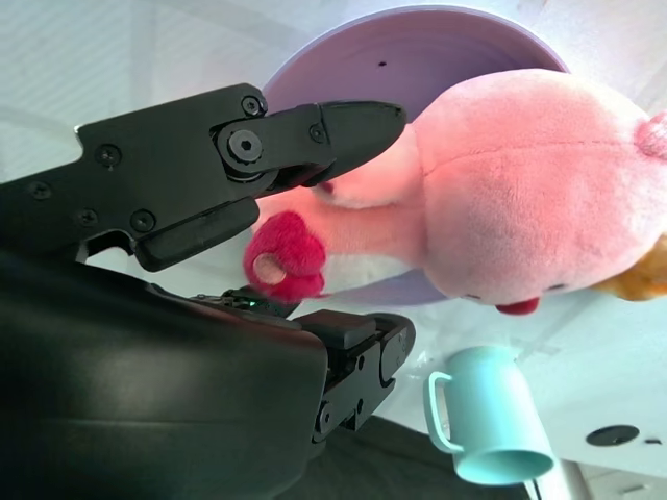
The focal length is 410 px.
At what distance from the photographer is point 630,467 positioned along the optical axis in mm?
553

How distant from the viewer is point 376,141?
107 millimetres

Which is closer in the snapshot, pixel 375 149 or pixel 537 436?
pixel 375 149

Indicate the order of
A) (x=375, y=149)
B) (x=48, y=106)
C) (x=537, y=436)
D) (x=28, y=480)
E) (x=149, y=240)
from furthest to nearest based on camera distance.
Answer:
1. (x=537, y=436)
2. (x=48, y=106)
3. (x=375, y=149)
4. (x=149, y=240)
5. (x=28, y=480)

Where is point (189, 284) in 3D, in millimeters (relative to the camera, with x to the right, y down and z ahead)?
(-123, 27, 344)

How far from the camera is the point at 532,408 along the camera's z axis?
35.8 cm

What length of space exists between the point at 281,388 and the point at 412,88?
0.621 feet

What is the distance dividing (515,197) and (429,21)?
9.9 cm

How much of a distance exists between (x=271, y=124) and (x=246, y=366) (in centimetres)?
5.0

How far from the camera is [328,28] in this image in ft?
0.683

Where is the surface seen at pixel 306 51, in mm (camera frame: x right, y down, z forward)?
(-13, -92, 186)

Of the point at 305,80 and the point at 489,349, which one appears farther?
the point at 489,349

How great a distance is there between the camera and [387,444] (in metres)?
0.838

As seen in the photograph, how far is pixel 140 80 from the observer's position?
227 mm

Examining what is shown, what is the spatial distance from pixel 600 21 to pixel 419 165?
0.144 meters

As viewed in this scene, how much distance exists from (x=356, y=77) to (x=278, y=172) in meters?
0.142

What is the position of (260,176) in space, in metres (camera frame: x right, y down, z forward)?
(-0.016, -0.016, 0.088)

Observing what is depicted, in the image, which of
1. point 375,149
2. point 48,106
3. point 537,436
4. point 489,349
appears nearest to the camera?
point 375,149

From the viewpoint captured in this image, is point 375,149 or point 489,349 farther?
point 489,349

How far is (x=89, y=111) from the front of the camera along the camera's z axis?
0.240 m

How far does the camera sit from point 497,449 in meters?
0.319

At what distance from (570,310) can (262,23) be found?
12.59 inches

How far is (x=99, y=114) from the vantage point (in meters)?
0.241
